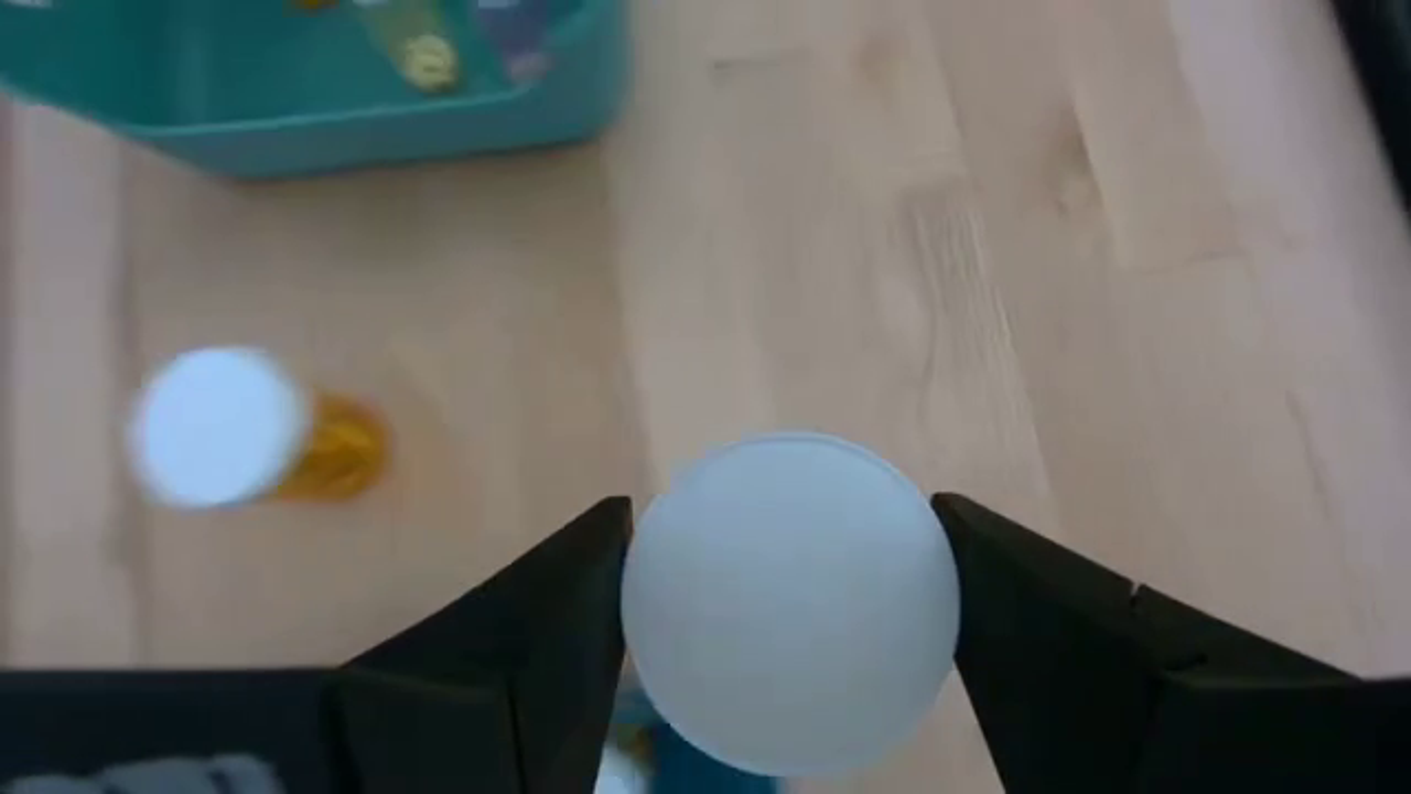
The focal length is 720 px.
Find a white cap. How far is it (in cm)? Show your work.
Position in the image: (223, 417)
Edge pixels: (131, 428), (307, 428)
Apparent span = 307 - 131 = 176 px
Physical span ≈ 4.8 cm
Depth = focal length * physical span / apparent span = 720 * 4.8 / 176 = 19.6 cm
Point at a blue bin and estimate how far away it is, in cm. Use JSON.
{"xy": [252, 84], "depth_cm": 28.6}
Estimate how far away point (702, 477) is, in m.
0.095
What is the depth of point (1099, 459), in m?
0.254
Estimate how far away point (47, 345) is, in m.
0.270
